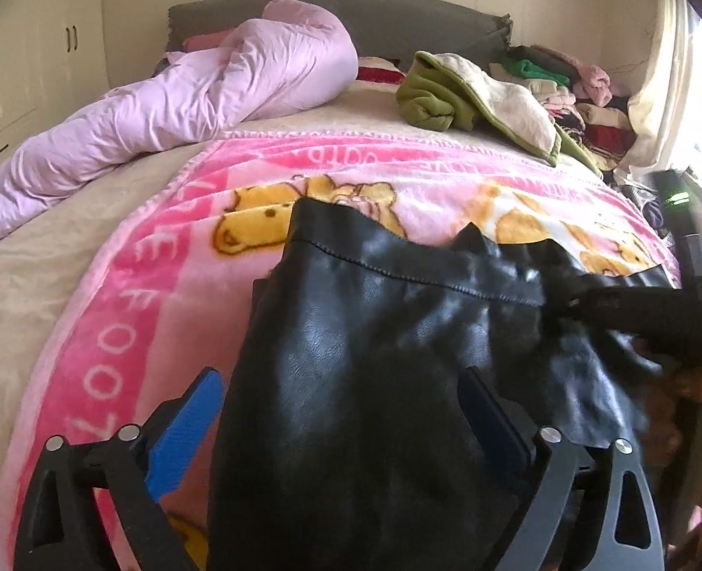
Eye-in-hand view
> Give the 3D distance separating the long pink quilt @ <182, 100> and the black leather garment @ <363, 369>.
I get 0.637 metres.
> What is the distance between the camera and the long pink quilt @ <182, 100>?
It's roughly 0.464 metres from the lens.
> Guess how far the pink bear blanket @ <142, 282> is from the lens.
Approximately 0.234 metres.
